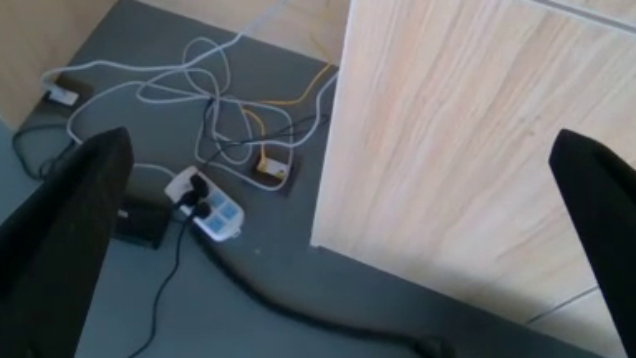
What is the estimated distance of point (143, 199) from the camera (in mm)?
1082

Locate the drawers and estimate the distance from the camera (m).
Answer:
[572,42], 0.455 m

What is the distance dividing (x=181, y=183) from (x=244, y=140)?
0.166 meters

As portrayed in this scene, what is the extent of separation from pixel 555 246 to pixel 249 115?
67.7 centimetres

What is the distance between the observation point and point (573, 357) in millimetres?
1032

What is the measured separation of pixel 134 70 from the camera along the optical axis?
120.7 cm

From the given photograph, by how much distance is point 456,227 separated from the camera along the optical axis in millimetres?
791

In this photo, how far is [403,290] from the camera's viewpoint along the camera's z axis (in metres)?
1.062

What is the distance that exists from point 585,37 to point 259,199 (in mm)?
763

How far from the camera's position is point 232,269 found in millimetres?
1053

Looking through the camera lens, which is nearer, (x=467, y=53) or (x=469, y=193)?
(x=467, y=53)

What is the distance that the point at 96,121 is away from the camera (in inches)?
45.62

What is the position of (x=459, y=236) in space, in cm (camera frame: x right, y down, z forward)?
(20.6, 8.2, 80.7)

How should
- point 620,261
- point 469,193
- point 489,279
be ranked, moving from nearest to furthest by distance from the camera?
point 620,261, point 469,193, point 489,279

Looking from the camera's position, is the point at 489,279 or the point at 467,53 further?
the point at 489,279

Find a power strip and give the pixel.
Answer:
(207,208)

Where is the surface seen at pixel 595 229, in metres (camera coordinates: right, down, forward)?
(0.058, 0.010, 0.117)

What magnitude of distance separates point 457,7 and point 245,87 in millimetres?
800

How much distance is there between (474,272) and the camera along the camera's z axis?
0.899m
